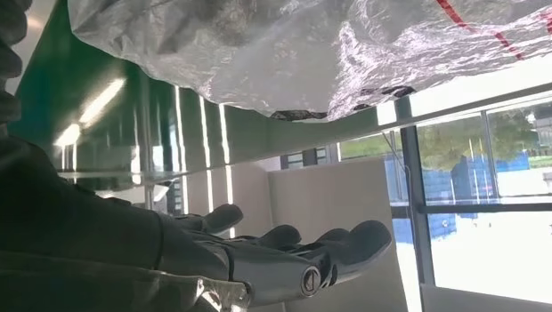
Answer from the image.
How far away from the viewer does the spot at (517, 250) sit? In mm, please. 2306 millimeters
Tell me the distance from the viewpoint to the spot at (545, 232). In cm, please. 220.5 centimeters
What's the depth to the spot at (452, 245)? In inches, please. 101.6 inches
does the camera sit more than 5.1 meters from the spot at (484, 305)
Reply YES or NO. NO
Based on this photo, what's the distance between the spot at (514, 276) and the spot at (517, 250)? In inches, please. 6.5 inches
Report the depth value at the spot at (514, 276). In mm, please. 2316 millimeters
